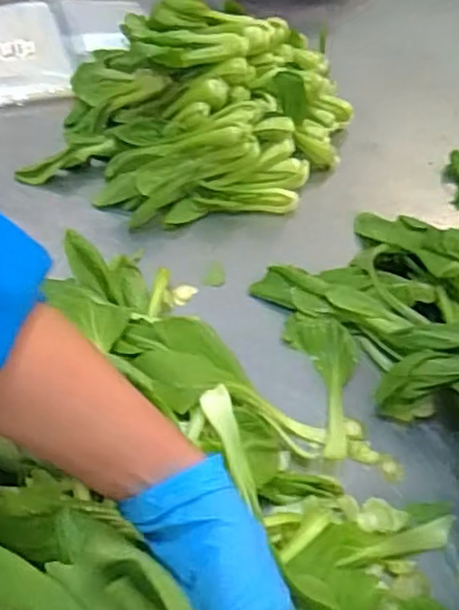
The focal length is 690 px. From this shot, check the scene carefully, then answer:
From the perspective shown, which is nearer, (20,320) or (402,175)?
(20,320)

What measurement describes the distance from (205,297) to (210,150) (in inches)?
7.32

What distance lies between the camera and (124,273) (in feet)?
2.312

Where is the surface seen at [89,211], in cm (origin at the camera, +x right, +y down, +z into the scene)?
(-16.6, -11.1, 79.9)

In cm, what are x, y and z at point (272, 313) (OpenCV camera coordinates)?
(4.3, 0.8, 71.4)

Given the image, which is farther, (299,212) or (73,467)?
(299,212)

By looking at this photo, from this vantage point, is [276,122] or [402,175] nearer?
[276,122]

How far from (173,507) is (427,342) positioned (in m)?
0.333

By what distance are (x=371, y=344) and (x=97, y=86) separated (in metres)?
0.499

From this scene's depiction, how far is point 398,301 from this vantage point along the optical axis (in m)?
0.709

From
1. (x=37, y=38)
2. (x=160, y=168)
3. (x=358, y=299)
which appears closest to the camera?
(x=358, y=299)

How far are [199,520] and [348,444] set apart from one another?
0.274m

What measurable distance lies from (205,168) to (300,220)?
5.01 inches

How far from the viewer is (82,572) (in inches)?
14.43

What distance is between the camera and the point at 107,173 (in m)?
0.819

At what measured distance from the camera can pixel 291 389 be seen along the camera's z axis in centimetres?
66.0

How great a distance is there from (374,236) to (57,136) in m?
0.433

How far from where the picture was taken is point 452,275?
69.1cm

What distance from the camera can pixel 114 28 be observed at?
1038 mm

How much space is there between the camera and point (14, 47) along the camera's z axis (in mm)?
991

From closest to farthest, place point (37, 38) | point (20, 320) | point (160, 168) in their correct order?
point (20, 320), point (160, 168), point (37, 38)

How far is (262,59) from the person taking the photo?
862 mm

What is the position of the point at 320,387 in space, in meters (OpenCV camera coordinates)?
(0.084, 0.077, 0.661)
